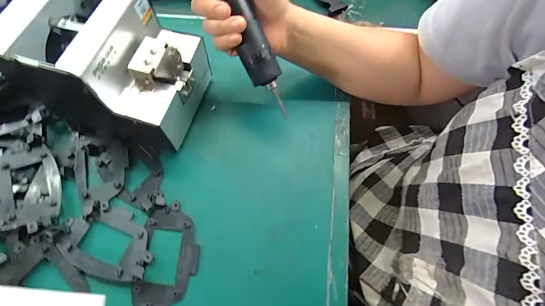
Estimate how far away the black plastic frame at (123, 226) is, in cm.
31.1
